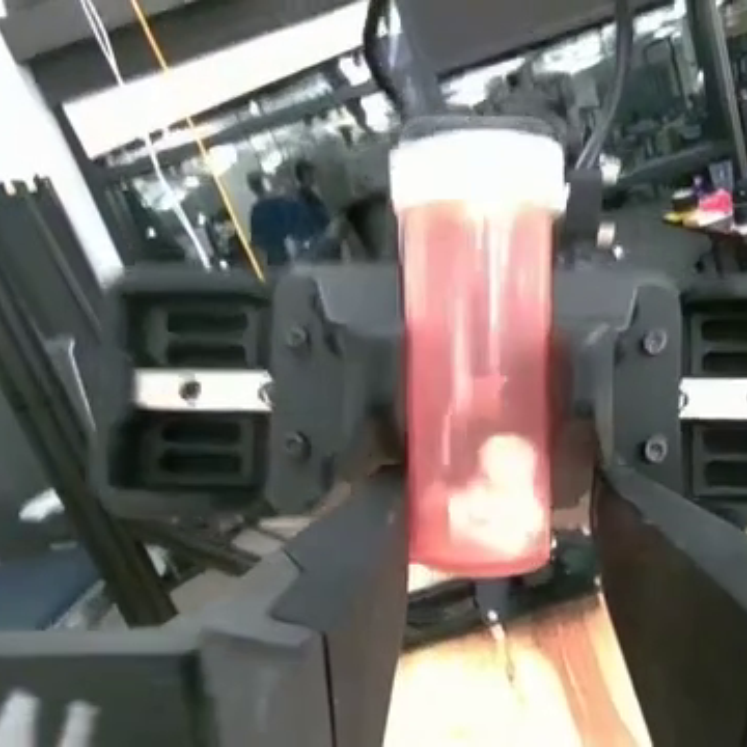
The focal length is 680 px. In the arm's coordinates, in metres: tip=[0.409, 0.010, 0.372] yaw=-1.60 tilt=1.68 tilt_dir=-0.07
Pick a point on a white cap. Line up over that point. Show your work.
White cap: at (482, 167)
Spot straight below the gripper: (512, 486)
Gap right in the picture: about 0.009 m, ignoring height (the point only appears left of the landing spot because of the viewpoint)
Gap up in the picture: about -0.003 m
Picture right, in the arm's axes = (cos(yaw), sin(yaw)) = (cos(-1.60), sin(-1.60)) = (-0.029, -1.000)
Picture up, in the arm's axes = (-sin(yaw), cos(yaw)) = (1.000, -0.029)
Move = gap right * picture right + gap up * picture up = 0.009 * (-0.029, -1.000) + (-0.003) * (1.000, -0.029) = (-0.003, -0.009) m
Target = tip + move = (0.409, 0.010) + (-0.003, -0.009) = (0.406, 0.001) m
Distance to move = sqrt((-0.003)^2 + (-0.009)^2) = 0.009 m
Lined up before the move (within 0.02 m)? 0.009 < 0.02, so yes
